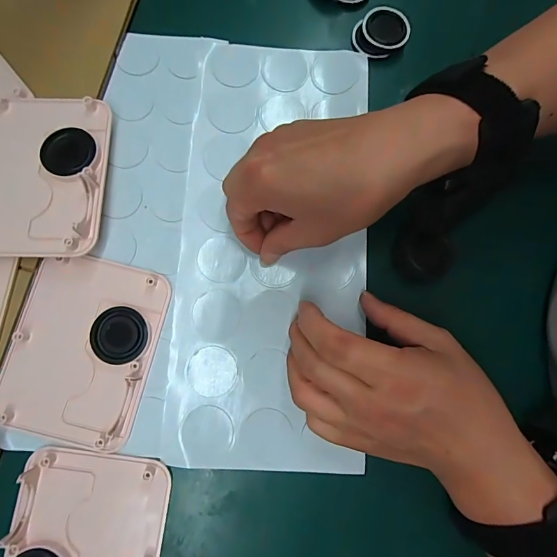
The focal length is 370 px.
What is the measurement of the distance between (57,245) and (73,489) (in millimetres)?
163

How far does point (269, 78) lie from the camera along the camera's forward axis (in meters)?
0.31

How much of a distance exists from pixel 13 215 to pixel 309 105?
0.24 metres

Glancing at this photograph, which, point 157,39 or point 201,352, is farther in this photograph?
point 157,39

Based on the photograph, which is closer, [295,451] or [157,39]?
[295,451]

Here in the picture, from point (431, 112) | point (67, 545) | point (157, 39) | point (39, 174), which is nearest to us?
point (431, 112)

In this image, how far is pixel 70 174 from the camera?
25.8 centimetres

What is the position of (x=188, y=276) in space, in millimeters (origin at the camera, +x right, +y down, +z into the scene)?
(-68, -1, 275)

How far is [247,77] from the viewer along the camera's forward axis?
309 millimetres

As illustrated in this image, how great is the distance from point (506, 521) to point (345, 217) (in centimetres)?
19.5

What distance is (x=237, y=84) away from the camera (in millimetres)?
307

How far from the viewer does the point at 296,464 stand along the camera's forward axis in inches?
10.15

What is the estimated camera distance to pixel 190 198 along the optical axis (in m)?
0.29

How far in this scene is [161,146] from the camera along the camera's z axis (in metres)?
0.29

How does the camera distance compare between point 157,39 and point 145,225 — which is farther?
point 157,39

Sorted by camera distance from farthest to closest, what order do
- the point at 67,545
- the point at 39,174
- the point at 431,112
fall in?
the point at 39,174 → the point at 67,545 → the point at 431,112

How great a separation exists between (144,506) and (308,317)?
167 millimetres

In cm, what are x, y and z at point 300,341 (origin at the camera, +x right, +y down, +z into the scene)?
(1.4, 4.1, 24.1)

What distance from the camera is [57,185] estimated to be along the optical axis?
0.26 m

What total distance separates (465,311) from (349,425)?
133mm

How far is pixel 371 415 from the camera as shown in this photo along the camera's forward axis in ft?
0.71

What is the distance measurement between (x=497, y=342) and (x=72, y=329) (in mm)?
307

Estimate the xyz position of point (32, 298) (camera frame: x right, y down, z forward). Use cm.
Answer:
(-17.7, 1.5, 26.0)
